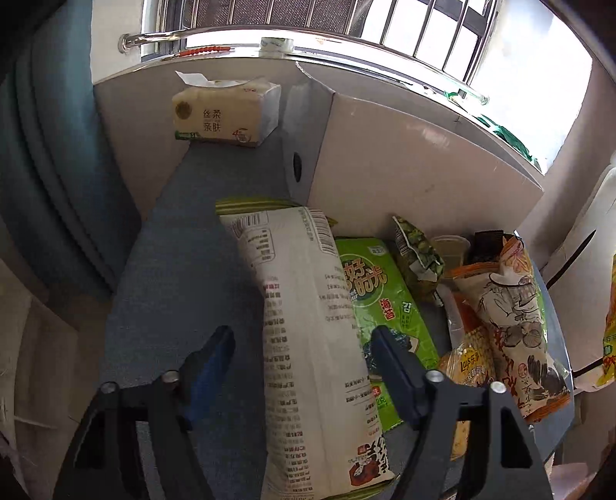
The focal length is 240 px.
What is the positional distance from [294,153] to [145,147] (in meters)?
0.379

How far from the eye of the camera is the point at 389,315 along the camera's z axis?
15.2 cm

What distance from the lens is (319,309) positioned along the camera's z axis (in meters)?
0.099

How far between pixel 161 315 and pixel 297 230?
0.355 feet

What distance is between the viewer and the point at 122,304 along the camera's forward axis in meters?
0.134

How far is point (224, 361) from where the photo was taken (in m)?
0.097

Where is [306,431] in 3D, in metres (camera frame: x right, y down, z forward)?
(0.001, 0.066, 0.078)

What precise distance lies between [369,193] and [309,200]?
4.7 centimetres

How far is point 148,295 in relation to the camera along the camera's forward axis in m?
0.143

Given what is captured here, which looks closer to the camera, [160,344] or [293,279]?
[293,279]

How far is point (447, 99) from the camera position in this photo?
0.551m

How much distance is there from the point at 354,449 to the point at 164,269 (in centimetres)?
16.8

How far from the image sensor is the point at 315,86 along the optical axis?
13.5cm

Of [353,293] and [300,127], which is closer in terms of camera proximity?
[353,293]

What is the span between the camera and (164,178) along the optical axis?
1.418ft

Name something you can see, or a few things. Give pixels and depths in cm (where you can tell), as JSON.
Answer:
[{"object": "grey table", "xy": [184, 269], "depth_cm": 16.1}, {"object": "long white snack bag", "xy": [308, 339], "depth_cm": 9.2}, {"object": "small dark green pack", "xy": [417, 257], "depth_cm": 16.4}, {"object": "orange-white bag", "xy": [516, 323]}, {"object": "white box", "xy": [404, 169], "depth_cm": 15.6}, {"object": "tissue pack", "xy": [227, 112], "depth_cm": 23.6}]

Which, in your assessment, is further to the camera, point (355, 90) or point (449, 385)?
point (355, 90)

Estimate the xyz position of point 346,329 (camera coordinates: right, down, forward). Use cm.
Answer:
(1.9, 2.8, 10.1)
